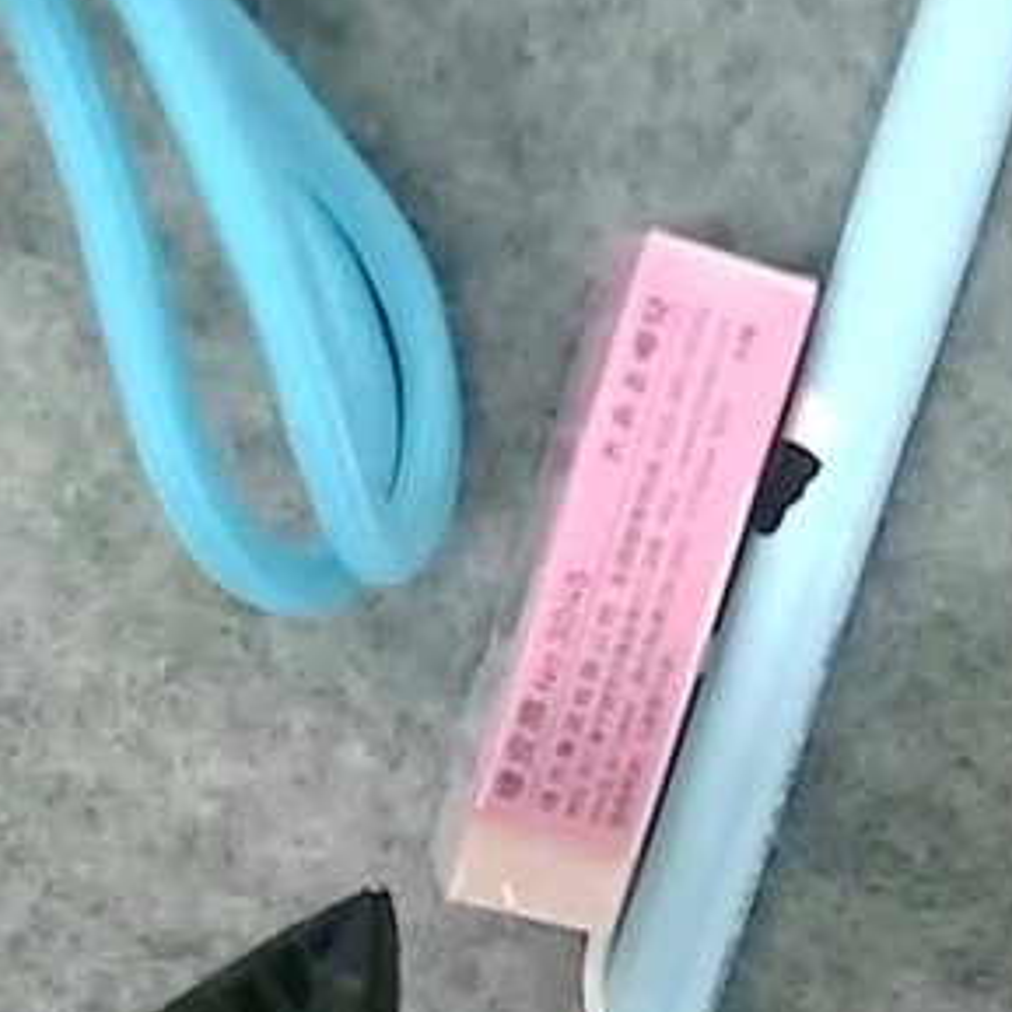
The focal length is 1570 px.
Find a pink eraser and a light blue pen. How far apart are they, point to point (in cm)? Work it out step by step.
Pink eraser: pixel (632, 579), depth: about 13.4 cm
Light blue pen: pixel (835, 456), depth: about 13.8 cm
Offset in the image plane: about 2.1 cm
Depth offset = 13.8 - 13.4 = 0.4 cm
Straight-line distance = sqrt(offset in the image plane^2 + depth offset^2) = sqrt(2.1^2 + 0.4^2) = 2.1 cm
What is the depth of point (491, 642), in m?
0.147
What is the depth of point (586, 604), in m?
0.134
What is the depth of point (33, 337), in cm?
14.0
